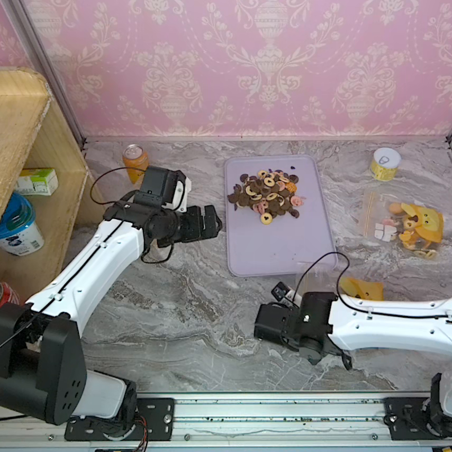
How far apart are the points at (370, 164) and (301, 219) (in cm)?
27.6
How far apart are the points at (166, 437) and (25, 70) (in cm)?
71.2
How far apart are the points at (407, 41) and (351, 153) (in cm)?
35.0
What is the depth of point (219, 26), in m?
0.974
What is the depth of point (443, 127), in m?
1.250
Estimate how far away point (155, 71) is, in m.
1.079
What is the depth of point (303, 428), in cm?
74.8
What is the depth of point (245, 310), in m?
0.891
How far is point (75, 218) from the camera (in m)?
0.805
